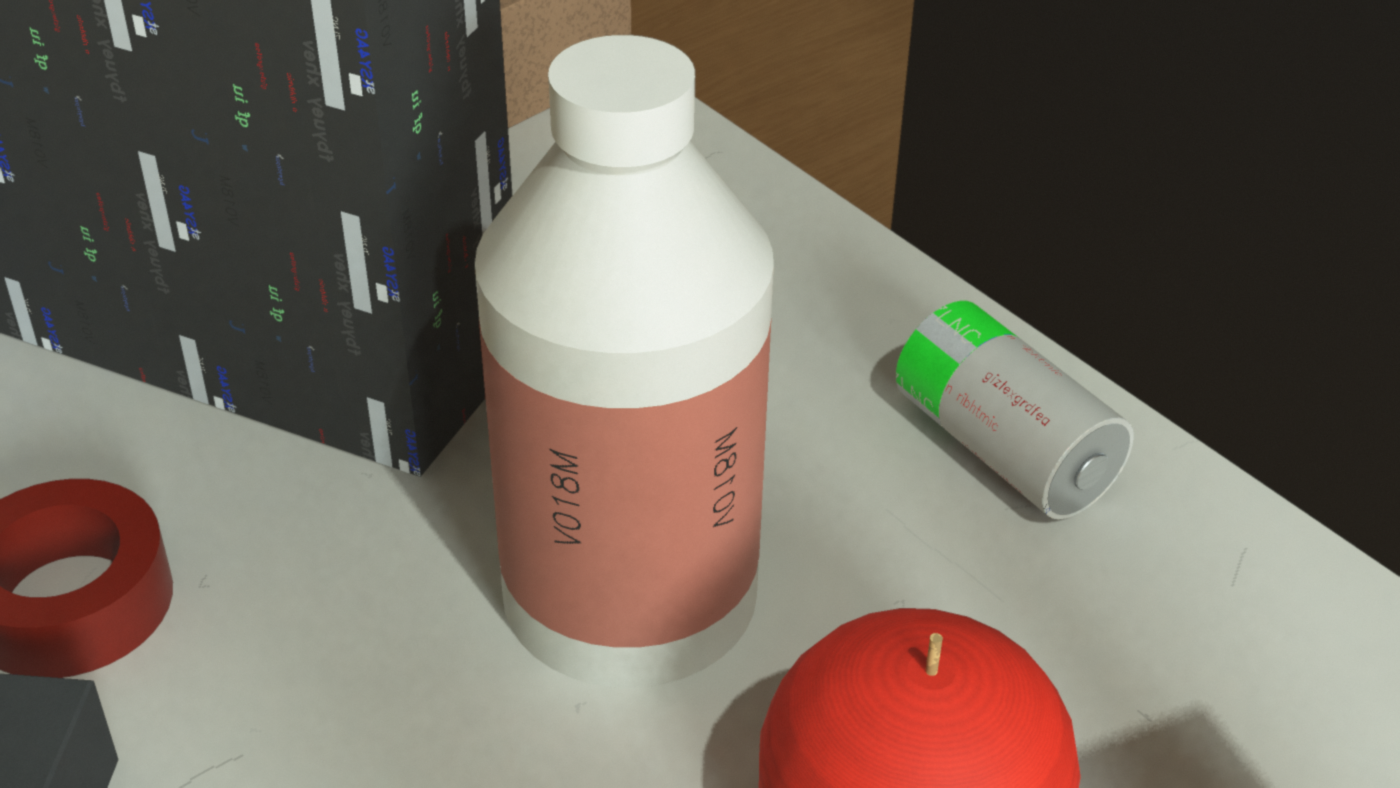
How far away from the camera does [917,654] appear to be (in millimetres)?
381

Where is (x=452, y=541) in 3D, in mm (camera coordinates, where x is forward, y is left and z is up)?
(491, 66, -39)

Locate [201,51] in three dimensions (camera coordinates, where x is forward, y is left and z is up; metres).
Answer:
(0.443, 0.120, 0.082)

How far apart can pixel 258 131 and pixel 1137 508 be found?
0.25 m

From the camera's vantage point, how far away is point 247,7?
428mm

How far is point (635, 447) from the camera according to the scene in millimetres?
401

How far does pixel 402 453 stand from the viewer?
0.51m

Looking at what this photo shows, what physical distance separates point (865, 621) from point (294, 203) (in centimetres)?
18.1

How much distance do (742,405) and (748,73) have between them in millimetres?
2007

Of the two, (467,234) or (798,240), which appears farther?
(798,240)

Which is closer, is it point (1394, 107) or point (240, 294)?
point (240, 294)

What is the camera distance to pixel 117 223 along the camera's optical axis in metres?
0.50

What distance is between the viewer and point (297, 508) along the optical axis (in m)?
0.50

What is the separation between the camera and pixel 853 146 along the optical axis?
2250 millimetres

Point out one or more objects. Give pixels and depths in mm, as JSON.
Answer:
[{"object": "battery", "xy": [1014, 409], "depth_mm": 491}]

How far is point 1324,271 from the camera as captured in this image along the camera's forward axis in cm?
75.5

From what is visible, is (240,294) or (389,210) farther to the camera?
(240,294)

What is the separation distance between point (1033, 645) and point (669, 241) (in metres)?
0.16
